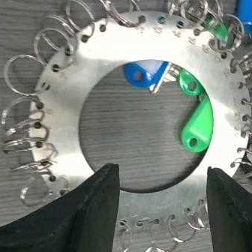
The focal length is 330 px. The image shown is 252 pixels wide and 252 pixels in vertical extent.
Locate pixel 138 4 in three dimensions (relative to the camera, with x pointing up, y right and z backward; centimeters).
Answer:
(7.0, 0.8, -19.0)

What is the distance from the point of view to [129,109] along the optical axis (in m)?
0.20

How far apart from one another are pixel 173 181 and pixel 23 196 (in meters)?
0.10

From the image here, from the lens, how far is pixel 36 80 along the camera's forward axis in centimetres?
18.9

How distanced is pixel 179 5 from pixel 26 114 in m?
0.11

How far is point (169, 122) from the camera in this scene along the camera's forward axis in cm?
20.9

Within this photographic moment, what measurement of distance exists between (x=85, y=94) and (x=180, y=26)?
69mm

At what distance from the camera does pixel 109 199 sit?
12.4cm

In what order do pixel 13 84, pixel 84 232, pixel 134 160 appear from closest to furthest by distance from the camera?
pixel 84 232
pixel 13 84
pixel 134 160

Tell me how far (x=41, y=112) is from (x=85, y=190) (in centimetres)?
9.2

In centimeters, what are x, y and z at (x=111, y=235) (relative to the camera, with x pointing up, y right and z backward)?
(-4.3, -0.5, -12.8)

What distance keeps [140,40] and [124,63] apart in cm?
1.7

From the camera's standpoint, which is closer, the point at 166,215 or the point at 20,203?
the point at 20,203

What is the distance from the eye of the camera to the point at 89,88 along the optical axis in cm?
19.5

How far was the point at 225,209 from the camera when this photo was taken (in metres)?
0.10

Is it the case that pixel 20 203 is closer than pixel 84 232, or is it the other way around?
pixel 84 232

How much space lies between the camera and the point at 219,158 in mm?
213

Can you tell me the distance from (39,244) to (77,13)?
0.15 m

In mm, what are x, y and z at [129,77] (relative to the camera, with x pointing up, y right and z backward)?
(29, 3, -197)

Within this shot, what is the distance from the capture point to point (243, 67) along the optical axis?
210mm

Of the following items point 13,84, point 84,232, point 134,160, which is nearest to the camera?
point 84,232

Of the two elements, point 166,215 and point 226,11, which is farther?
point 166,215

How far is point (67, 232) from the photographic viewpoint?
0.08 metres
